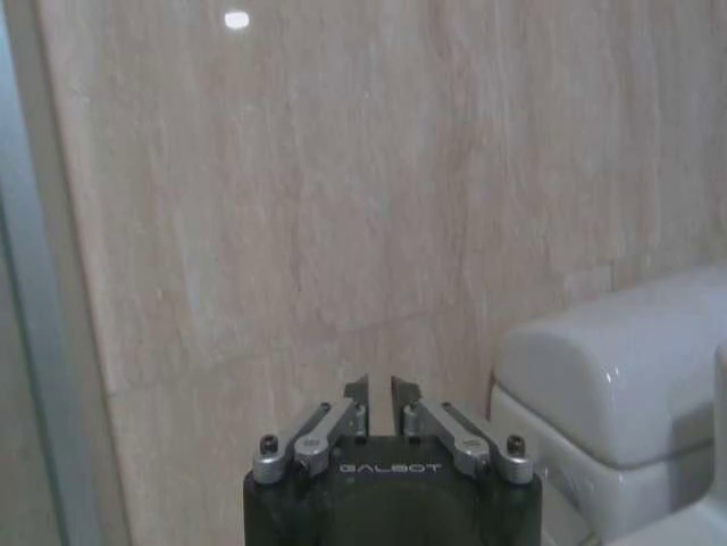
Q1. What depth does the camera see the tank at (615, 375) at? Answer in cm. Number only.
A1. 26.7

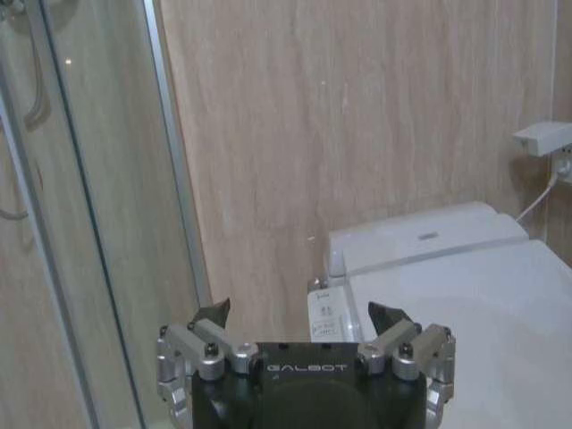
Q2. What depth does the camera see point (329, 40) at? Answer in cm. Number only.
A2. 79.8

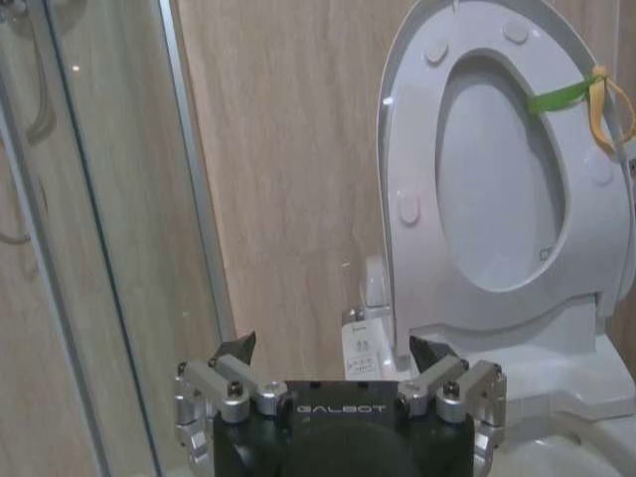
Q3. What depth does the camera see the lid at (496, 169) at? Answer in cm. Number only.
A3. 57.2

